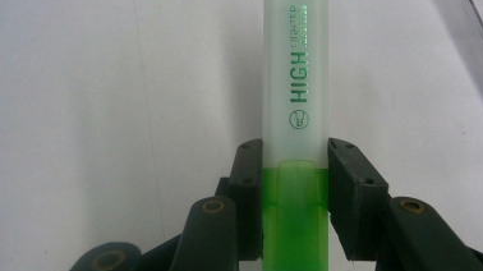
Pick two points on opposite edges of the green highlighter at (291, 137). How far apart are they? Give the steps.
Real size: about 2.0 cm
Edges: (263, 137), (327, 137)
Size in the image = 327 - 263 = 64 px
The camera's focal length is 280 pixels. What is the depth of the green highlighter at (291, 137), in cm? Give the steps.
Distance from the camera = focal length * real size / size in the image = 280 * 2.0 / 64 = 8.8 cm
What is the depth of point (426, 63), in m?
0.17
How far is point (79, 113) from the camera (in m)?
0.16
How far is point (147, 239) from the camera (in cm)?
14.2
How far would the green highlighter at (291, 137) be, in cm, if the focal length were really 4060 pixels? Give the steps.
Distance from the camera = focal length * real size / size in the image = 4060 * 2.0 / 64 = 126.9 cm
